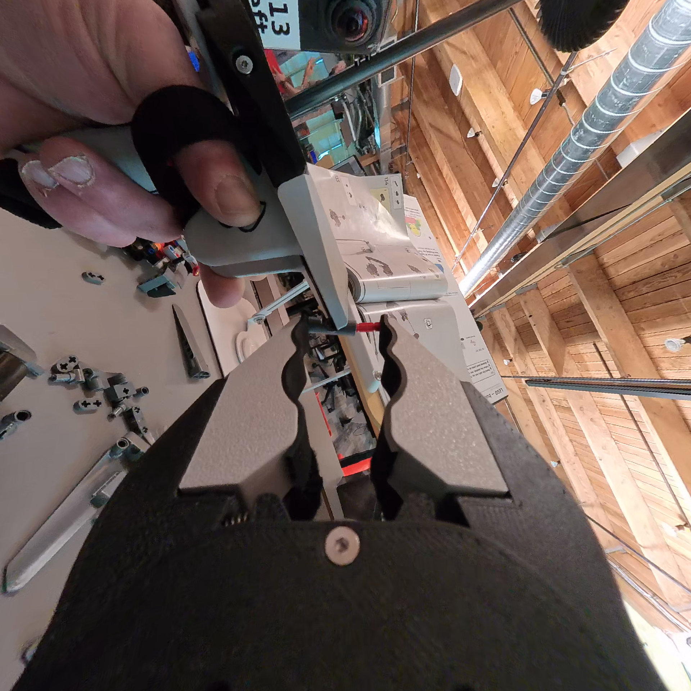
depth of the surface at (14, 144) relative to the surface at (231, 7), how much more
Use centimetres. Roughly is fine. Leave out the unit.
2
Not the pixel distance, the real one: how far is the surface at (14, 144) from the surface at (129, 279), in centimetres? Roughly is fine. Leave out the unit.
17
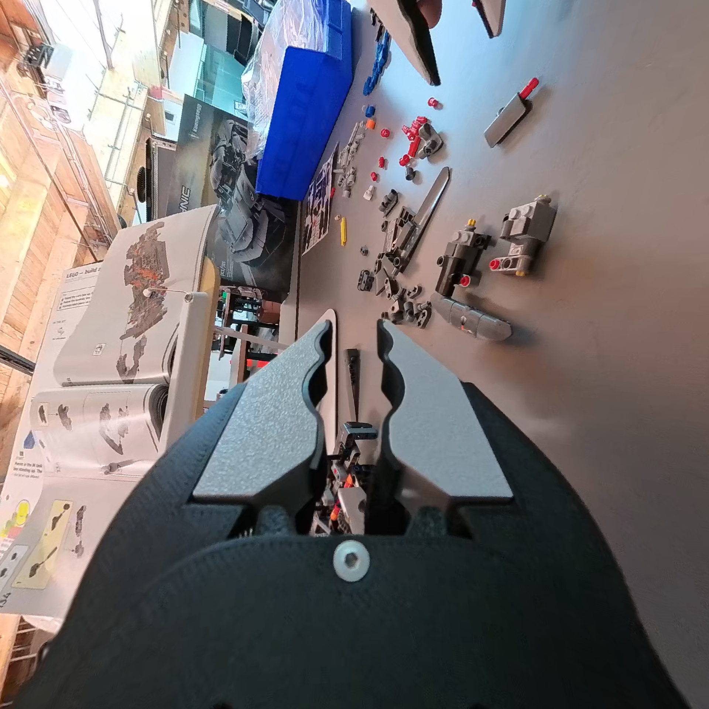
depth of the surface at (188, 233) relative to the surface at (588, 441), how much more
Use centimetres. Roughly is fine. Leave out the unit.
27
Not the pixel distance, the real one: how far is the surface at (364, 52) from the surface at (666, 122), in centimetres? Roughly is fine. Leave out the unit.
47
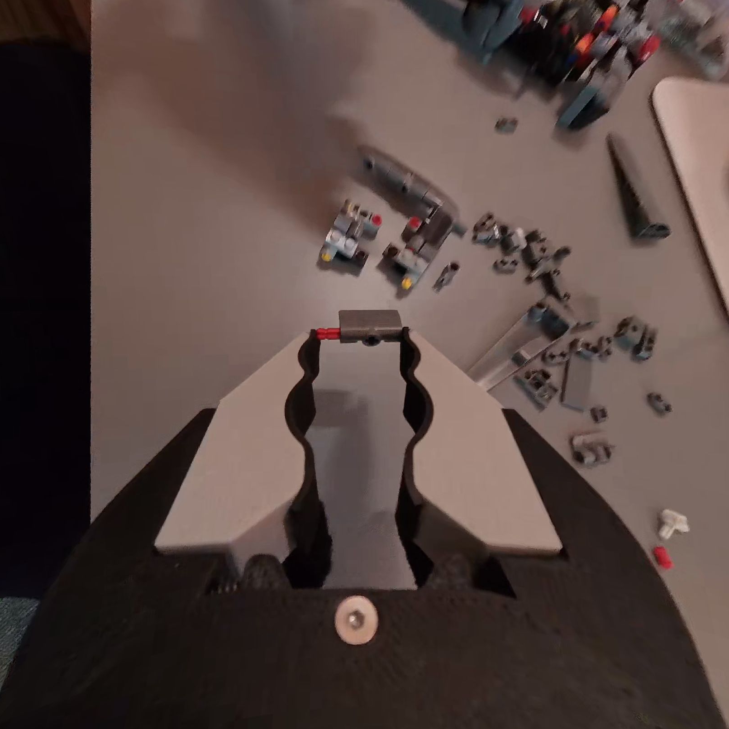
Not the pixel distance, the real one: how far is the surface at (687, 216) from the surface at (245, 43), in centimetres? Roughly is fine. Leave out the unit.
32
